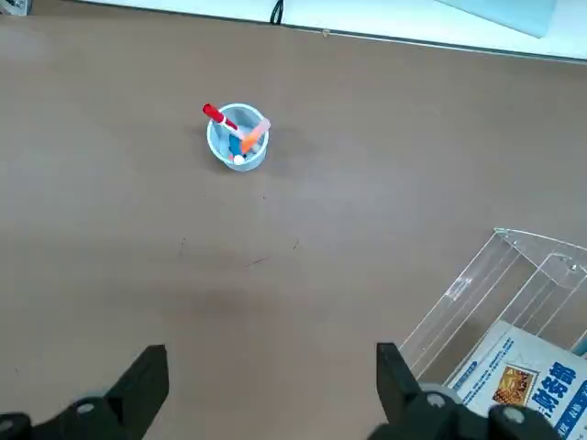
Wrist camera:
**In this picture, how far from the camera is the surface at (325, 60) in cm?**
62.5 cm

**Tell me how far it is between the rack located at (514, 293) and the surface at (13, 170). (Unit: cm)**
90.6 cm

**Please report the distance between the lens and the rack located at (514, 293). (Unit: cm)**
63.7 cm

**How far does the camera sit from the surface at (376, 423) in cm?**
62.9 cm

